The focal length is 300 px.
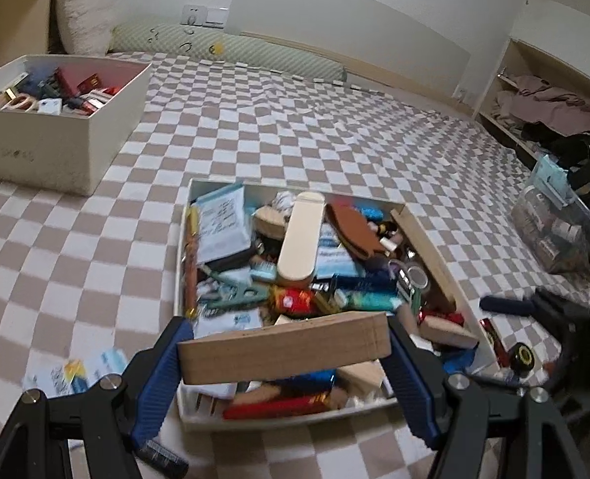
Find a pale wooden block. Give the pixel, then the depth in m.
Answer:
(285, 350), 0.092 m

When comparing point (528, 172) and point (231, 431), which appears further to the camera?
point (528, 172)

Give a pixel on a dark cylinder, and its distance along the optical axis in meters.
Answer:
(162, 455), 0.155 meters

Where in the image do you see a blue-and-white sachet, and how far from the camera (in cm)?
(80,370), 17.2 cm

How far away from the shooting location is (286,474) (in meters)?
0.178

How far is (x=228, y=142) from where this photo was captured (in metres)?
0.509

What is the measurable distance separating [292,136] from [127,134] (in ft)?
1.038

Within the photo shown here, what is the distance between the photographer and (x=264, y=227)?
0.306 meters

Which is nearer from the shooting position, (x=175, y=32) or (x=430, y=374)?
(x=430, y=374)

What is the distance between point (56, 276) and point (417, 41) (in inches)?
59.06

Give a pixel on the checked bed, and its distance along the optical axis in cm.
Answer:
[39,259], 22.9 cm

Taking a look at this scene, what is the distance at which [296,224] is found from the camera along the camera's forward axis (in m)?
0.313

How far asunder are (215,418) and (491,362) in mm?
277

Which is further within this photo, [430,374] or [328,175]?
[328,175]

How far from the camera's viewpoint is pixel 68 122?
0.814 ft

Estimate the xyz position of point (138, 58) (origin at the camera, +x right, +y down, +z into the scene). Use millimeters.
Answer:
(-483, -572, 731)

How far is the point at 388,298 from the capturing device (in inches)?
11.33

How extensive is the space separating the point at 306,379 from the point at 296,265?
4.14 inches

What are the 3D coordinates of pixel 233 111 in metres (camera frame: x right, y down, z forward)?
(-0.129, -0.276, 0.599)

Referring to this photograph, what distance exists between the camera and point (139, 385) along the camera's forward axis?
7.0 cm

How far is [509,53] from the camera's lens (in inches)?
44.03

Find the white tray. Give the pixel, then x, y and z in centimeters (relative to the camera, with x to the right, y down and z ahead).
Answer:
[462, 294], at (20.4, 6.6, 32.3)
